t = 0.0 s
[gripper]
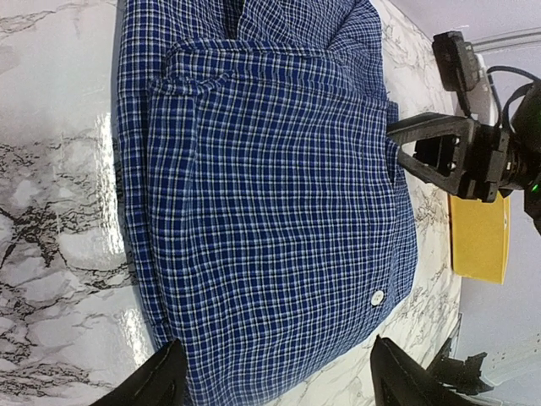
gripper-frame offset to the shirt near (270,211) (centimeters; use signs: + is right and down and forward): -0.4, -2.0, 8.0
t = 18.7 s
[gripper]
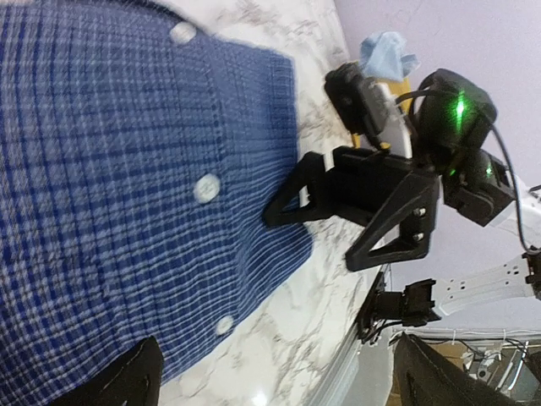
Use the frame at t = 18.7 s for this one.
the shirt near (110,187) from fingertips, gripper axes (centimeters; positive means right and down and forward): -6.9, -5.2, 3.5
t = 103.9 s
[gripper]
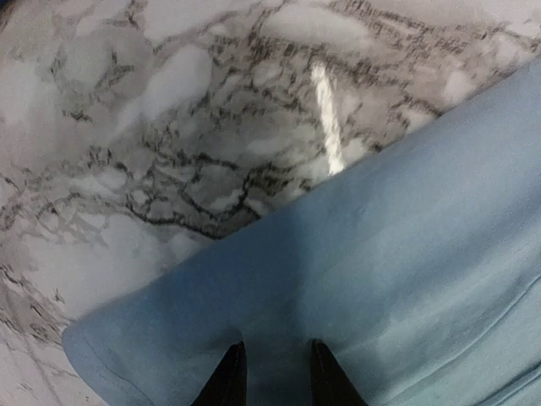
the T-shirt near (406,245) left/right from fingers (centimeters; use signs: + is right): 4.2
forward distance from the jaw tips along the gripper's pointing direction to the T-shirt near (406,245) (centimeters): 1.2
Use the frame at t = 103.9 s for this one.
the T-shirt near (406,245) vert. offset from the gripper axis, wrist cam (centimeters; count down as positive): -3.9
